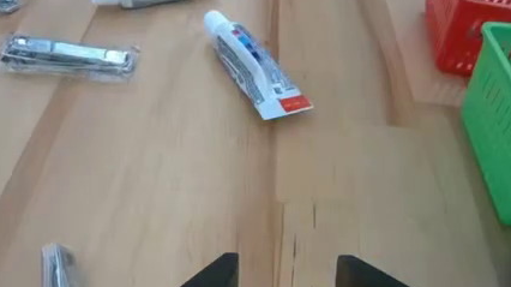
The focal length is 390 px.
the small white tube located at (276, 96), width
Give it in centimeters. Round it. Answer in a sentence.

Side to side, the width of the small white tube located at (276, 96) is about 3 cm.

